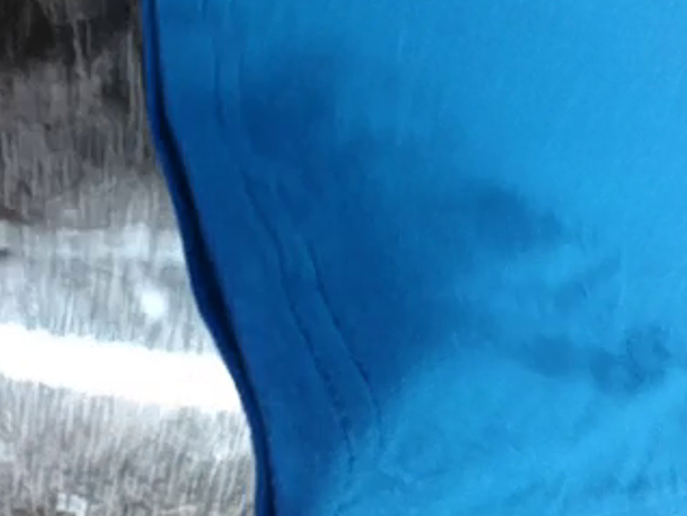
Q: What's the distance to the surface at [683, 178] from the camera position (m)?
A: 0.230
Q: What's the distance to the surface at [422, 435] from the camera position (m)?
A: 0.214
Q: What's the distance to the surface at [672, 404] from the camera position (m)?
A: 0.261
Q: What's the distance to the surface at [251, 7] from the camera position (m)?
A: 0.158
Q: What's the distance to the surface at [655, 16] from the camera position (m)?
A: 0.205
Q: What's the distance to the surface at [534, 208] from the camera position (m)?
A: 0.207
